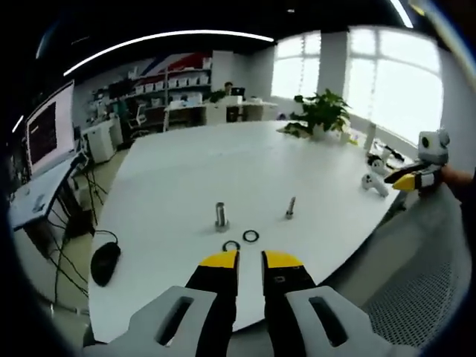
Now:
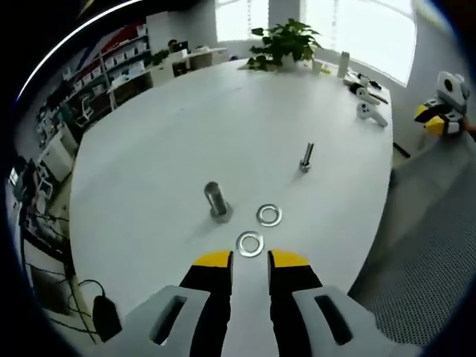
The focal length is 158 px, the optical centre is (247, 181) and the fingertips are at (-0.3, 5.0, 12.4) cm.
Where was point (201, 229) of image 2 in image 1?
[204, 231]
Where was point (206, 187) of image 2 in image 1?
[217, 204]
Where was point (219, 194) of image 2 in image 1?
[222, 209]
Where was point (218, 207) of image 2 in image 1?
[221, 220]
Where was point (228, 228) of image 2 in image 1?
[222, 236]
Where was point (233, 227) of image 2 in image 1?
[225, 237]
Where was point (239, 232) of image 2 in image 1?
[228, 240]
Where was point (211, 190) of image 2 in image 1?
[220, 207]
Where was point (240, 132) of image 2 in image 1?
[256, 182]
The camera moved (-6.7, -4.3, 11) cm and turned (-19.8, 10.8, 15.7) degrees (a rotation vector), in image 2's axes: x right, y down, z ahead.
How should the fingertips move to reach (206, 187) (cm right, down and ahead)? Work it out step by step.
In image 1: (217, 204)
Lens distortion: too large to triangulate
Depth by eye ≈ 17.2 cm
Right of the camera = (x − centre x) × depth / focal length = (206 − 247) × 17.2 / 158 = -4.5 cm
Down from the camera = (y − centre y) × depth / focal length = (187 − 181) × 17.2 / 158 = 0.7 cm
From the fingertips = (right, down, depth) − fingertips = (-4.5, 0.7, 17.2) − (-0.3, 5.0, 12.4) = (-4.2, -4.3, 4.8) cm
Between the fingers? no
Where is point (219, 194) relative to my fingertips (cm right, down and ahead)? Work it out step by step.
In image 1: (222, 209)
Lens distortion: small
Without the rotation = (222, 209) rotated by (19.8, -10.8, -15.7) degrees = (192, 165)
Shift in y = 165 − 194 = -29 px
Pixels from centre = 165 − 181 = -16 px
Depth = (focal length × move down − pixels from centre × move ahead) / shift = (158 × (-4.3) − (-16) × 11) / (-29) = (-679.4 − (-176)) / (-29) = -503.4 / (-29) = 17.4 cm
Right of the camera ≈ -3.2 cm
Down from the camera ≈ 1.5 cm
From the fingertips = (right, down, depth) − fingertips = (-3.2, 1.5, 17.4) − (-0.3, 5.0, 12.4) = (-2.9, -3.5, 5.0) cm
Between the fingers? no
